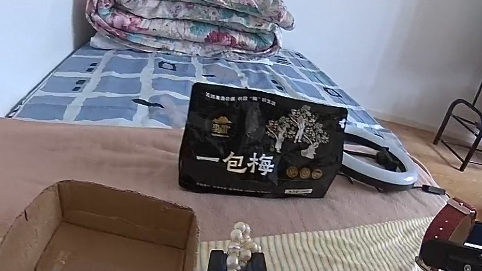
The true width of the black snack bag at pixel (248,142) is 15 cm.
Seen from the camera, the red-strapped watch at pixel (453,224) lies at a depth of 17 cm.
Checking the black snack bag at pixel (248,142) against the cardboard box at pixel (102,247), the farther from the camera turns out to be the black snack bag.
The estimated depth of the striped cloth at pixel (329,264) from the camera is 38 cm.
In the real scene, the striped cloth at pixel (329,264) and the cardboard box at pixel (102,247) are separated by 27 cm, point to point.
